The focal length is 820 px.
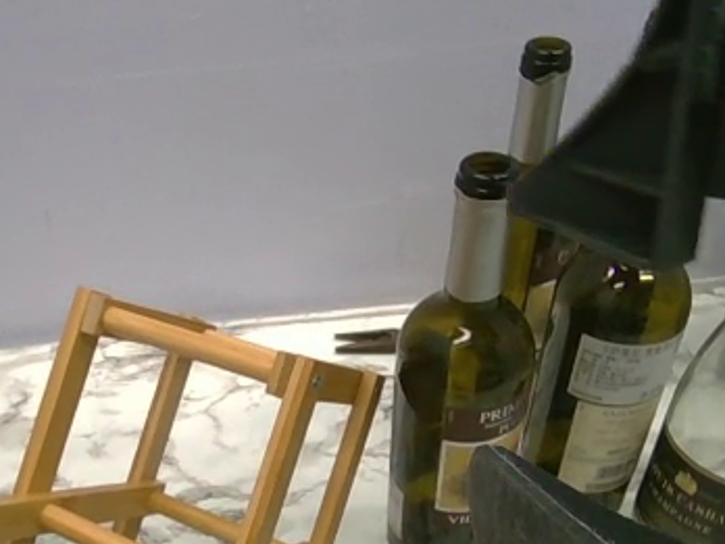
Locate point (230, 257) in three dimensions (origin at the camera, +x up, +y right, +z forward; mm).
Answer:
(12, -120, 730)

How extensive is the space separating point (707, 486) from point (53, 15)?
1.761 ft

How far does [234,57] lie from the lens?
63.5 cm

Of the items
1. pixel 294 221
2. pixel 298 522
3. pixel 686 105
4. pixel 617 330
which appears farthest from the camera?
pixel 294 221

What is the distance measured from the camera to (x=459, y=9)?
64.7 centimetres

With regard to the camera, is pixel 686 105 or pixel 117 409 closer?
pixel 686 105

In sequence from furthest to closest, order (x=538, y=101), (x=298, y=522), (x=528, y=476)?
(x=298, y=522), (x=538, y=101), (x=528, y=476)

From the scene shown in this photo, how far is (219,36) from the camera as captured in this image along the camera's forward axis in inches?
24.55

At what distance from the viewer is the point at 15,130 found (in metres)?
0.632

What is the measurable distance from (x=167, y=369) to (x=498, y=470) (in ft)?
1.230

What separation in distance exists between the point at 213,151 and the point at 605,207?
1.439 ft

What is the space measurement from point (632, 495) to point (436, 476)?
0.200 metres

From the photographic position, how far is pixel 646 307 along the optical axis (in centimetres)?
46.3

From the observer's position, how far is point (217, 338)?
37.2 cm

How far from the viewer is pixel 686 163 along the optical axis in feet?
0.845

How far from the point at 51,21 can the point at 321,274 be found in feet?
1.021

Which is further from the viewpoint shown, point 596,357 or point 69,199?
point 69,199

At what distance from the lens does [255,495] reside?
13.58 inches

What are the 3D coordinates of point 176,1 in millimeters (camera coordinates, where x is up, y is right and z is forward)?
(196, -137, 603)

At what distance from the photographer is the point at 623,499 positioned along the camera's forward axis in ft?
1.925

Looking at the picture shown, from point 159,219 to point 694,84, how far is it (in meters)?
0.524

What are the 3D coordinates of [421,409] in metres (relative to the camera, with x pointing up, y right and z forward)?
(-0.075, 0.031, 0.446)
